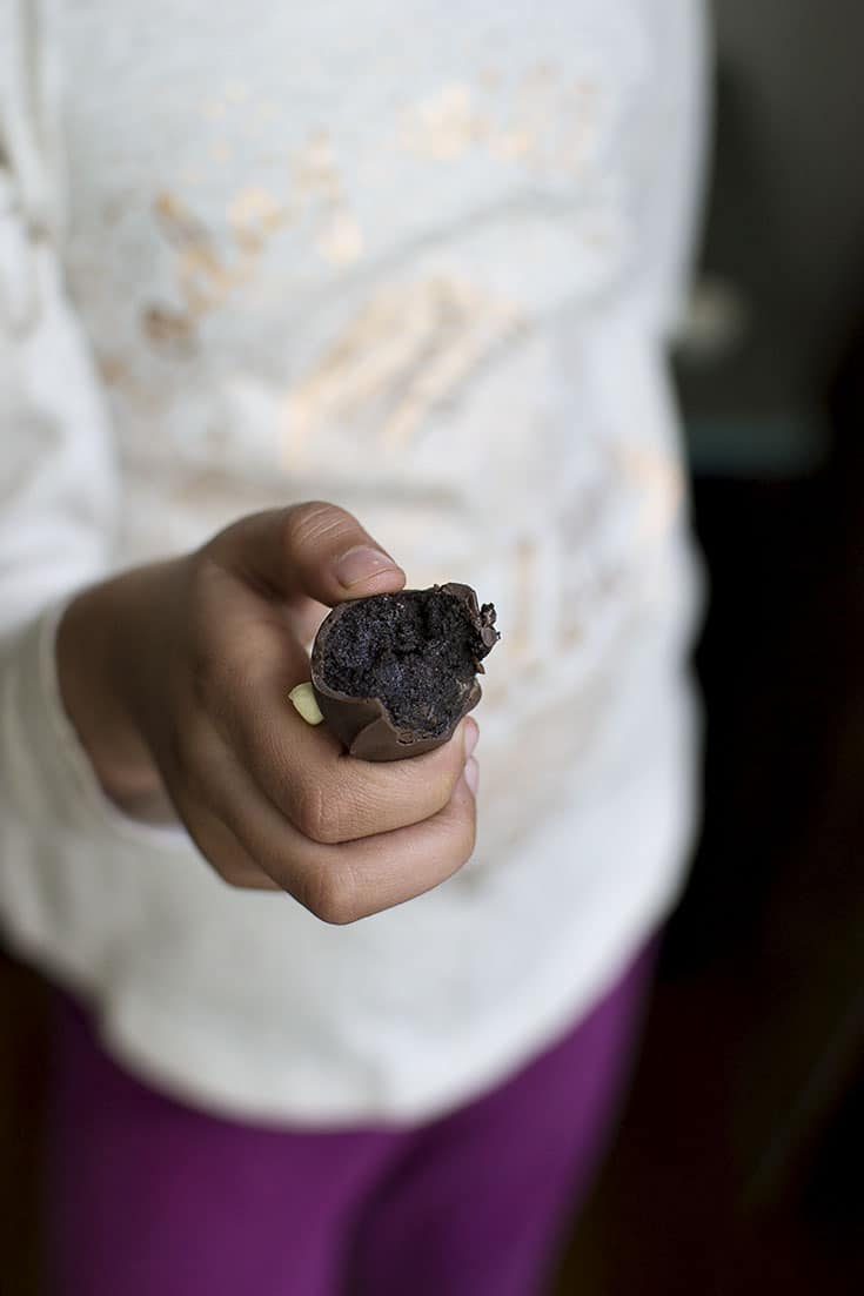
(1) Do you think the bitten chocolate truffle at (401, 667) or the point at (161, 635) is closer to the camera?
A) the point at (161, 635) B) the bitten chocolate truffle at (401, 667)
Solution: B)
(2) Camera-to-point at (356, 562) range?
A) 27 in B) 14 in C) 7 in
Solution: B)
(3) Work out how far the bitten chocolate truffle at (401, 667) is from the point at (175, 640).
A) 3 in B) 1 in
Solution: A)
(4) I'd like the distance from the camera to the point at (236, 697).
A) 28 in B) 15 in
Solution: B)
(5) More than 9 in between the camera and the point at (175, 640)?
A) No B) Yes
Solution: B)
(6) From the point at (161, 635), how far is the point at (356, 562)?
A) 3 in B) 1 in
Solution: A)
